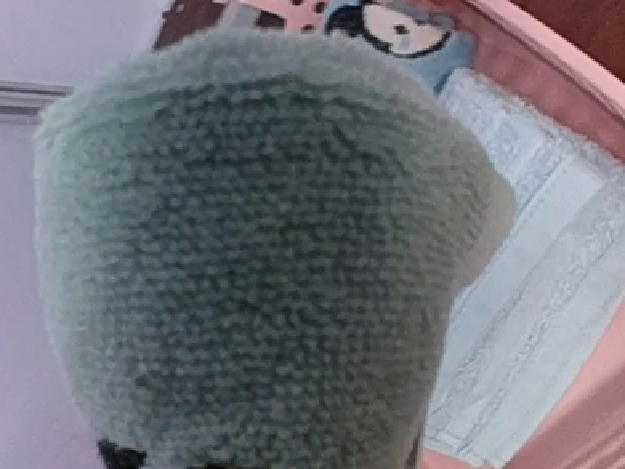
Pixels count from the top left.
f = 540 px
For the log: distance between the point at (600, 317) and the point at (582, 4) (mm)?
~136 mm
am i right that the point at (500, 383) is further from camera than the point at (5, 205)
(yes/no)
No
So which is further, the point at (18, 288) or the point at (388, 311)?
The point at (18, 288)
